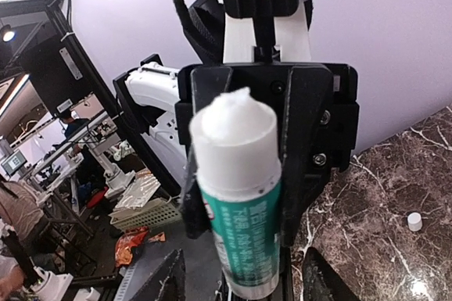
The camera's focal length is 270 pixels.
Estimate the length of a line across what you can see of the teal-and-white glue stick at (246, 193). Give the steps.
Actual size: about 2.0 cm
Edge pixels: (204, 200), (280, 189)
Apparent size = sqrt((280 - 204)^2 + (200 - 189)^2) = 77 px
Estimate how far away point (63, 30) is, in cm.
54.8
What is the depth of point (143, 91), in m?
0.381
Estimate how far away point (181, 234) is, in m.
0.690
